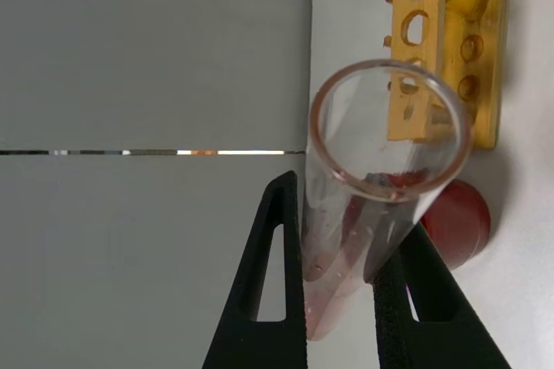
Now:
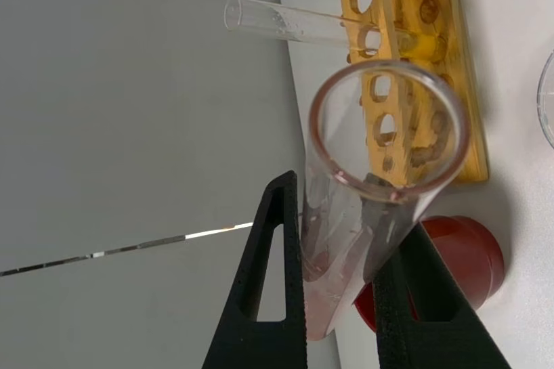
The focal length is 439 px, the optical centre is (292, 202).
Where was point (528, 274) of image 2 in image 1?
[511, 244]
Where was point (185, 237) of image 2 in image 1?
[177, 152]
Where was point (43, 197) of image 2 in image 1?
[37, 80]
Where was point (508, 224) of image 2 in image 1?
[503, 193]
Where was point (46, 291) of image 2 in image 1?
[29, 180]
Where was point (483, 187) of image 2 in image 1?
[487, 155]
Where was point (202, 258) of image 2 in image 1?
[192, 177]
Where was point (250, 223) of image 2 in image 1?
[243, 152]
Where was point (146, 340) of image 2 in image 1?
[124, 249]
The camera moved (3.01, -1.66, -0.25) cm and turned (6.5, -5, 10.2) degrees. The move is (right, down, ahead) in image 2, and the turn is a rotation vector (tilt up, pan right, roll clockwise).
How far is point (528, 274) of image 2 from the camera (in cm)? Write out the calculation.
Match in image 1: (511, 244)
Lens distortion: small
Corrected for the turn = (511, 244) rotated by (-6.5, 5, -10.2) degrees = (573, 252)
Shift in x = 573 - 528 = 45 px
Pixels from centre = 573 - 292 = 281 px
Depth = (focal length * move right - pixels from centre * move ahead) / shift = (439 * 3.01 - 281 * (-0.25)) / 45 = (1321.39 - (-70.25)) / 45 = 1391.64 / 45 = 30.9 cm
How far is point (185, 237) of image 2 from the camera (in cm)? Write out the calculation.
Match in image 1: (177, 152)
Lens distortion: small
Corrected for the turn = (177, 152) rotated by (-6.5, 5, -10.2) degrees = (215, 220)
Shift in x = 215 - 185 = 30 px
Pixels from centre = 215 - 292 = -77 px
Depth = (focal length * move right - pixels from centre * move ahead) / shift = (439 * 3.01 - (-77) * (-0.25)) / 30 = (1321.39 - 19.25) / 30 = 1302.14 / 30 = 43.4 cm
